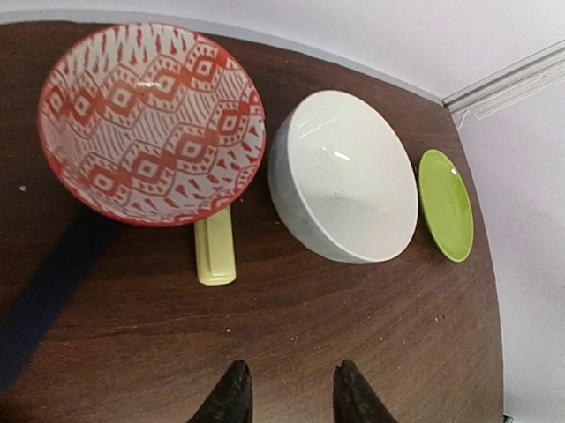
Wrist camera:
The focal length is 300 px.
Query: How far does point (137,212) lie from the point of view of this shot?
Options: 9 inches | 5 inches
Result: 5 inches
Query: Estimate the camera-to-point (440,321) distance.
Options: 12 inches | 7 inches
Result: 12 inches
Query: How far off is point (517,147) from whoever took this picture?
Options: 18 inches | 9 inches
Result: 18 inches
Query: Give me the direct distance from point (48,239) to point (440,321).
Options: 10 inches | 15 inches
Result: 15 inches
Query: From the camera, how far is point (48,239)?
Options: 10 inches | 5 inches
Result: 5 inches
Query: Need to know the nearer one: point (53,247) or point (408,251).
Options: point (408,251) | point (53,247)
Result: point (53,247)
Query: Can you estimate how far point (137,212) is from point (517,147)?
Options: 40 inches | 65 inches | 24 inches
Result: 24 inches
